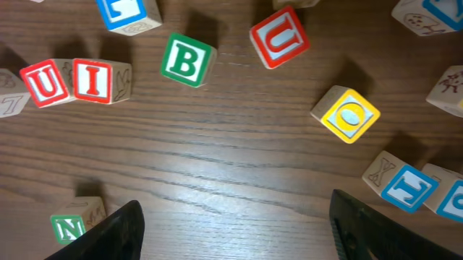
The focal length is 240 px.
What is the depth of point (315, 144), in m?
0.20
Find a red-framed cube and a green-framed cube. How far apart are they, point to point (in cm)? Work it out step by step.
Red-framed cube: pixel (102, 76), depth ≈ 16.7 cm
Green-framed cube: pixel (189, 61), depth ≈ 16.0 cm
Difference in the image plane ≈ 6.4 cm
Depth difference = 16.7 - 16.0 = 0.7 cm
Straight-line distance = √(difference in the image plane² + depth difference²) = √(6.4² + 0.7²) = 6.4 cm
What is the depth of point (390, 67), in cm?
17.8
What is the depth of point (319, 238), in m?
0.22
